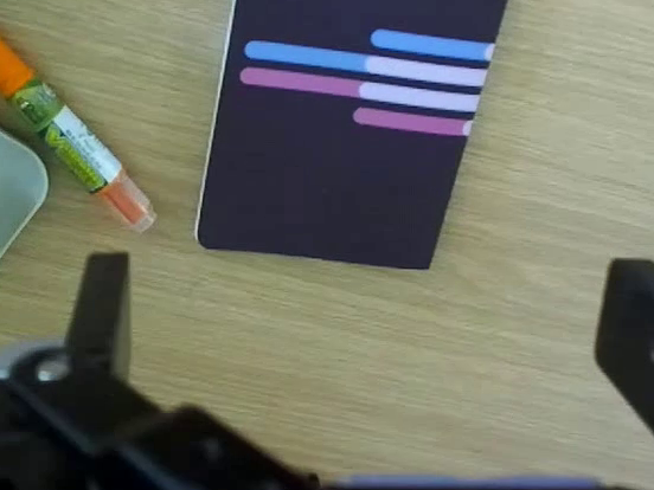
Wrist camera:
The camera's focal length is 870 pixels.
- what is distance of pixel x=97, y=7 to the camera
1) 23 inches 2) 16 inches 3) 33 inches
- 2)
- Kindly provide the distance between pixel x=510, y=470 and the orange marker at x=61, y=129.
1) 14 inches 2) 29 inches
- 1)
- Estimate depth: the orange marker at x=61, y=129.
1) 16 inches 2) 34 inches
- 1)
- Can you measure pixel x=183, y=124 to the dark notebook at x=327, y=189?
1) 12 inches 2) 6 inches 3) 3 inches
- 3)
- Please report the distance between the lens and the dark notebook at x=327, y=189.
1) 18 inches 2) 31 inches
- 1)
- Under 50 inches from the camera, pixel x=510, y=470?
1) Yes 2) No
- 1)
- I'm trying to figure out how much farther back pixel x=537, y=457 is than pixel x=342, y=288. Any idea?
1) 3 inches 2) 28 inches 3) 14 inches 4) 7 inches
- 1)
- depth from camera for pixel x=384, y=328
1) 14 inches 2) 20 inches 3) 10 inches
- 2)
